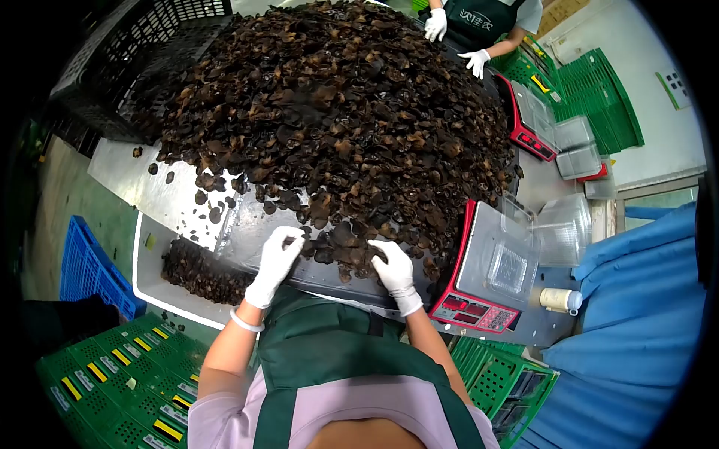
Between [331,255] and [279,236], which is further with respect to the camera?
[331,255]

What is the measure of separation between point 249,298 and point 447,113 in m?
0.61

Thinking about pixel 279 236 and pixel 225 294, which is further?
pixel 225 294

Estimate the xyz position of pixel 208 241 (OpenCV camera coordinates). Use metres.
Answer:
(-0.354, 0.026, 0.455)

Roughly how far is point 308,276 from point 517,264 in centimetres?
53.9

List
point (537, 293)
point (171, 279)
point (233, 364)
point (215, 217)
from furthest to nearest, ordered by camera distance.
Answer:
point (171, 279)
point (537, 293)
point (215, 217)
point (233, 364)

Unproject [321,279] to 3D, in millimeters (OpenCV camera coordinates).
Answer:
(-87, 112, 506)

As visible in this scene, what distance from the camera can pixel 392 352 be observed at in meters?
0.24

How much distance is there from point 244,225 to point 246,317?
0.698 feet

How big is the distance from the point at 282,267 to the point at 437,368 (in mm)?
300

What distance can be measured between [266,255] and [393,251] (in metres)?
0.25

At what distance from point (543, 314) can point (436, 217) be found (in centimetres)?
70.1

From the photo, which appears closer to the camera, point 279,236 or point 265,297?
point 265,297

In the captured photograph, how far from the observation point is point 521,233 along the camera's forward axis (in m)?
0.52

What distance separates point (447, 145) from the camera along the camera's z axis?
513mm

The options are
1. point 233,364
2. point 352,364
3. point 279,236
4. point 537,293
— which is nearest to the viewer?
point 352,364

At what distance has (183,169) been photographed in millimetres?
446

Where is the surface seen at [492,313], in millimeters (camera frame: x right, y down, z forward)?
(364, 230, 534)

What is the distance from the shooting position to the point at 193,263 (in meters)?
0.81

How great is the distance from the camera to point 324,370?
0.690ft

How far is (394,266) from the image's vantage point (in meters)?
0.46

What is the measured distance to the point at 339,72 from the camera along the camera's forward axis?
1.418 feet

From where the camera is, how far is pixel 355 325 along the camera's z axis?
387 millimetres
